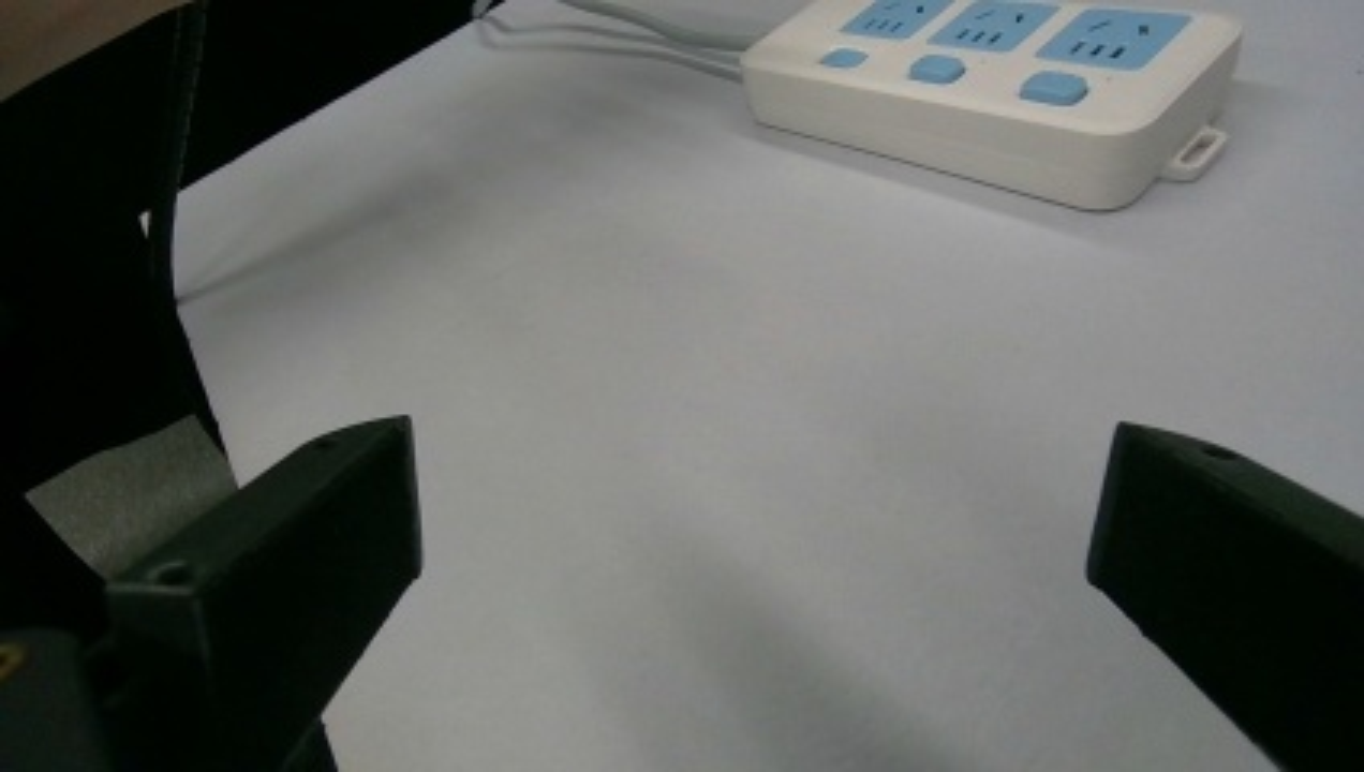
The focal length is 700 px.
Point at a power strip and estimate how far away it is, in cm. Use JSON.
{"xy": [1043, 98], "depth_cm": 21.3}
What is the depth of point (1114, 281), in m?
0.20
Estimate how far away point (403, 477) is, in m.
0.09
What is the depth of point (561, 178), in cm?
33.8
